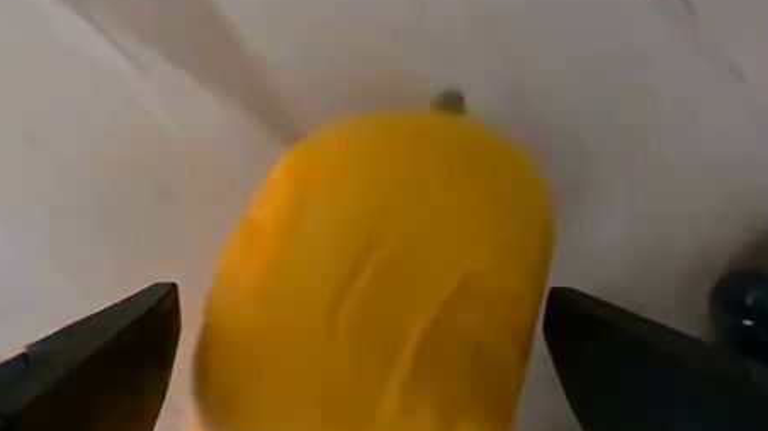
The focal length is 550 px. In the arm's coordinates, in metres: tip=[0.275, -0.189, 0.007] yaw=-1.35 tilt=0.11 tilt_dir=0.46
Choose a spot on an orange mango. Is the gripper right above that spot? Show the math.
Orange mango: pixel (372, 306)
Where the gripper would land: (375, 312)
Error right in the image ≈ -0.002 m
Error up in the image ≈ 0.012 m
Image right, in the arm's axes = (cos(yaw), sin(yaw)) = (cos(-1.35), sin(-1.35)) = (0.219, -0.976)
Image up, in the arm's axes = (-sin(yaw), cos(yaw)) = (0.976, 0.219)
Move = error right · image right + error up · image up = -0.002 · (0.219, -0.976) + 0.012 · (0.976, 0.219) = (0.011, 0.005) m
New position = tip + move = (0.275, -0.189) + (0.011, 0.005) = (0.286, -0.184) m
Distance to move = √(0.011² + 0.005²) = 0.012 m
Lined up (within 0.02 m)? 0.012 < 0.02, so yes
